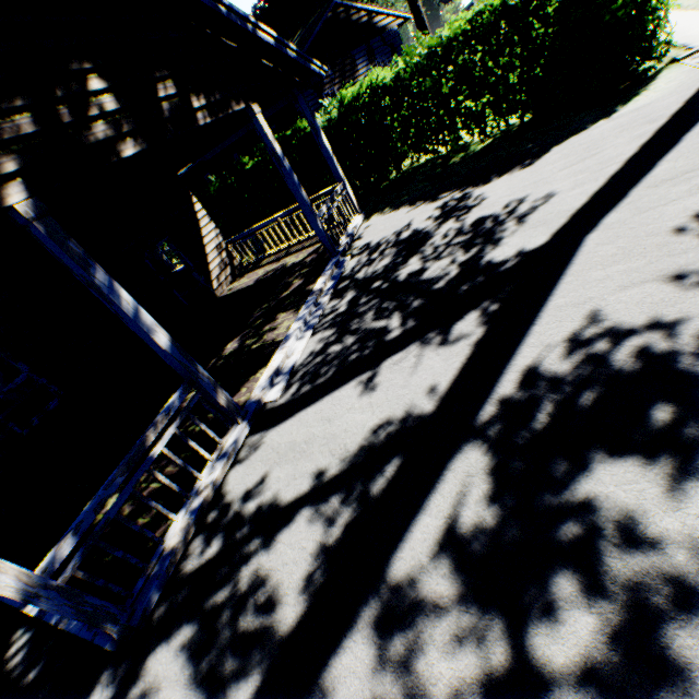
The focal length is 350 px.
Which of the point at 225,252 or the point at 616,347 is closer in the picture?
the point at 616,347

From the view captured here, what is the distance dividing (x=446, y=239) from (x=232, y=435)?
5183mm

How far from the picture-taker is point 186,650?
3145 millimetres

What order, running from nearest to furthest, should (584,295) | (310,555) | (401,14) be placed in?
(310,555) → (584,295) → (401,14)

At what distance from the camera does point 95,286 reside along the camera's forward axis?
3.84 meters

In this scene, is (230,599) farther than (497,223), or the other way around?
(497,223)

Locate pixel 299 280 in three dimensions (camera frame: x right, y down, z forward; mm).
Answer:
(-1253, -1749, 8812)

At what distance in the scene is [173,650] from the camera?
3.21m

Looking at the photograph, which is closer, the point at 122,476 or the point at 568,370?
the point at 568,370

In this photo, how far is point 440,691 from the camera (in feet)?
7.06

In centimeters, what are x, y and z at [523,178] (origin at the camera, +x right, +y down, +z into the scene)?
(354, -348, 711)

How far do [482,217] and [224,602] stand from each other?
23.1 ft

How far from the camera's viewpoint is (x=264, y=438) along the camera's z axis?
4.88 meters

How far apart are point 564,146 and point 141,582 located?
1012cm

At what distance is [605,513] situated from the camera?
2.41 metres

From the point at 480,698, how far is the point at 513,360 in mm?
2775

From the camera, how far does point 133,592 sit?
363 centimetres

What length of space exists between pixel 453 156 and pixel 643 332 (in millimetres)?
9447

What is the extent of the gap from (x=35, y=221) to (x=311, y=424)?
11.9 ft

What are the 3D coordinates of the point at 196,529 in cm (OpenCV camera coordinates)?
(-185, 217, 422)

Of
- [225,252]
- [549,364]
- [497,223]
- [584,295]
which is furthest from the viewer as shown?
[225,252]

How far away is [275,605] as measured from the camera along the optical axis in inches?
120

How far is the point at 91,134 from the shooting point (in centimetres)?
405
